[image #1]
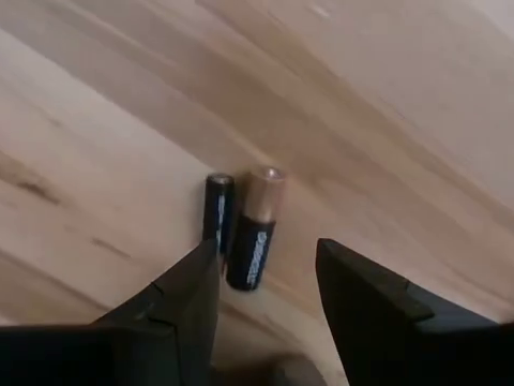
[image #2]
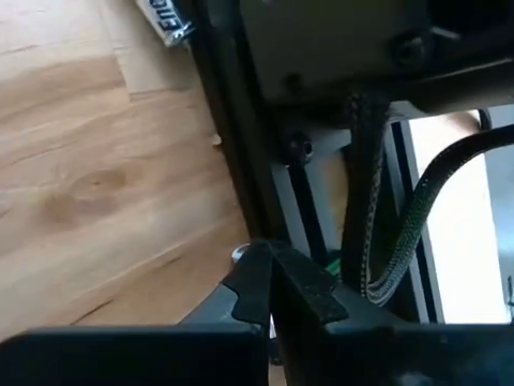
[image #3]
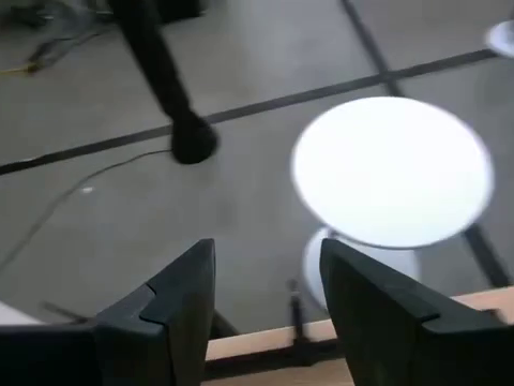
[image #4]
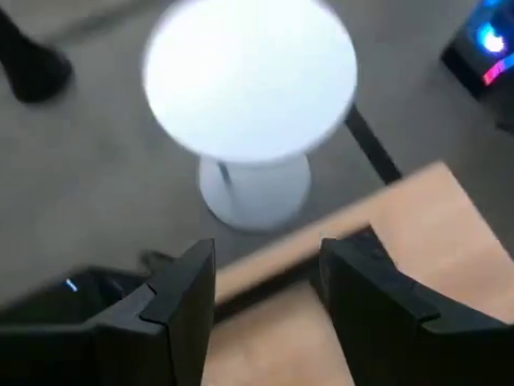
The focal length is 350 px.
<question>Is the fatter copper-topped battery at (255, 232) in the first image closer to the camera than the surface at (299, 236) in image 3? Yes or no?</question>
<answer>yes</answer>
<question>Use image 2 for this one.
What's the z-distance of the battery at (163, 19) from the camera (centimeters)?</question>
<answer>9.5 centimetres</answer>
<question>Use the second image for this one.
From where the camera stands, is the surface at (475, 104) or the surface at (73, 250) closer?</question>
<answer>the surface at (475, 104)</answer>
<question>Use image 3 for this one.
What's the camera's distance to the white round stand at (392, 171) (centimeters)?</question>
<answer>55.9 centimetres</answer>
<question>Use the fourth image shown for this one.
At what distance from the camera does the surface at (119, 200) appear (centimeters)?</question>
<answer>125.9 centimetres</answer>
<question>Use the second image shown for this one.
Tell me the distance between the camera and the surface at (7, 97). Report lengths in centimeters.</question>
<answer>7.9 centimetres</answer>
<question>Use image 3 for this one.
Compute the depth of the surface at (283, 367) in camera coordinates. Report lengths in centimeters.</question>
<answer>38.8 centimetres</answer>
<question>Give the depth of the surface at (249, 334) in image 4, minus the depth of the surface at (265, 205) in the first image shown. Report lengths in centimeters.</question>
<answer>21.8 centimetres</answer>
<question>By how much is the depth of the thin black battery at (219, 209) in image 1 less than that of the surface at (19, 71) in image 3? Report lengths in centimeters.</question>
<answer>199.0 centimetres</answer>
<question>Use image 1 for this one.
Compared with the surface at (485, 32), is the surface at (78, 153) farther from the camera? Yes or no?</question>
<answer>yes</answer>
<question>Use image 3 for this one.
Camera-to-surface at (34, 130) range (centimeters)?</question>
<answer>182.0 centimetres</answer>
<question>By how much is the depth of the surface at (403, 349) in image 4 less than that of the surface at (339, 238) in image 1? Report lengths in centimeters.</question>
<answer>7.5 centimetres</answer>
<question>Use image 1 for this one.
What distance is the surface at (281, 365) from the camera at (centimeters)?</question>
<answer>16.3 centimetres</answer>
